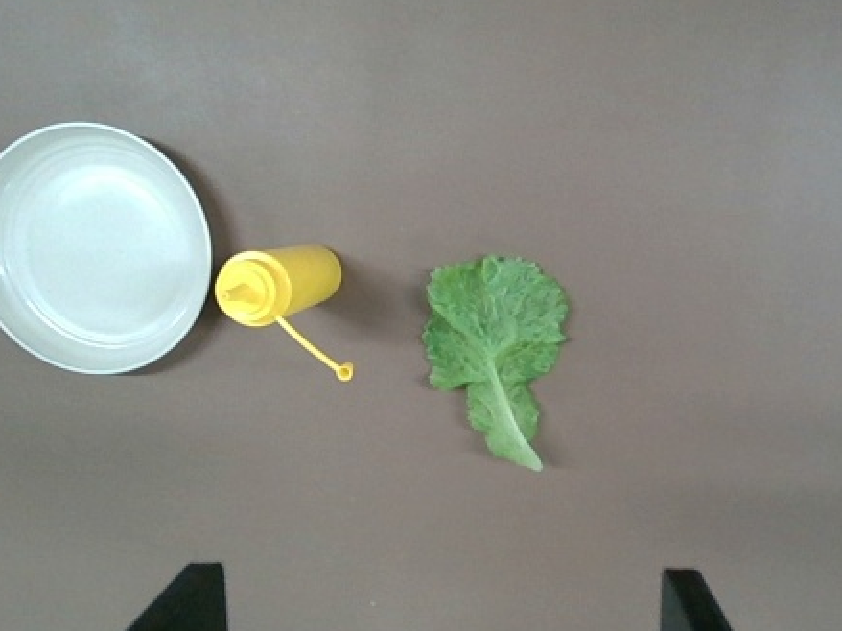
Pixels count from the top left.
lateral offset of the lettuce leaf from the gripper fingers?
Right 9 millimetres
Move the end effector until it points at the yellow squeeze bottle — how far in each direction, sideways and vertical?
Left 132 millimetres, then up 44 millimetres
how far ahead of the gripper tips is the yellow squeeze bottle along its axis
311 millimetres
